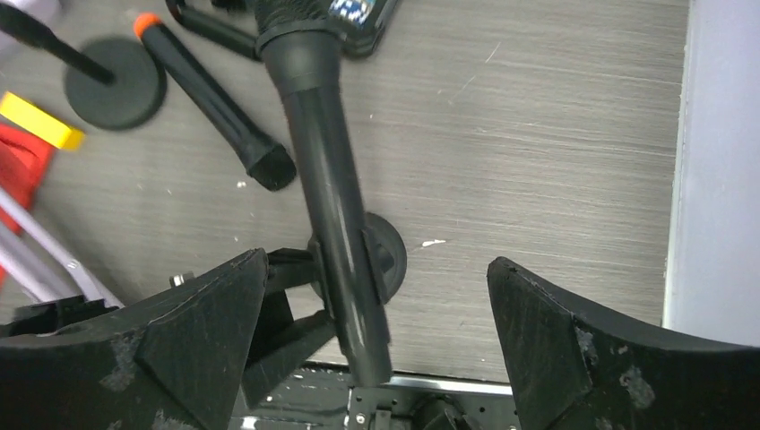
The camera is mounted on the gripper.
[request] Relative to the hand, does the black stand seen at 115,82 fall on the left or right?
[reply] left
[request] Work out how far left or right the black microphone seen at 299,42 is from the claw. Report lengths in centimetres.
[reply] 4.1 to the left
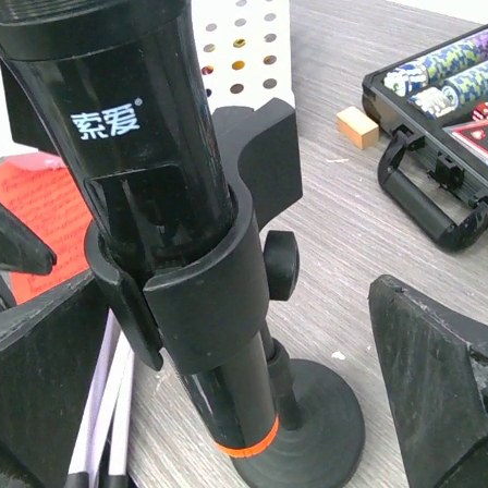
[request] Relative to the hand, does the glossy black cylindrical microphone seen at 85,25 fall on the left or right?
[reply] left
[request] Work out how far left or right the small tan block seen at 357,127 is from the claw. Report lengths in centimetres.
[reply] 13.1 to the right
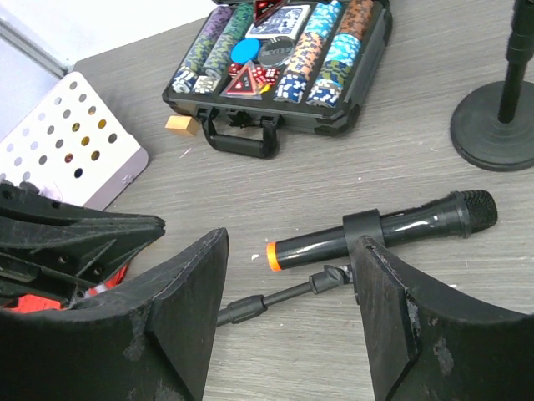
[request] Relative to the hand, does the black stand seen at 506,135 fall on the left or right?
[reply] right
[request] Work out how far left or right the glossy black cylindrical microphone seen at 460,215 is from the claw. Report lengths in centimetres.
[reply] 16.4 to the right
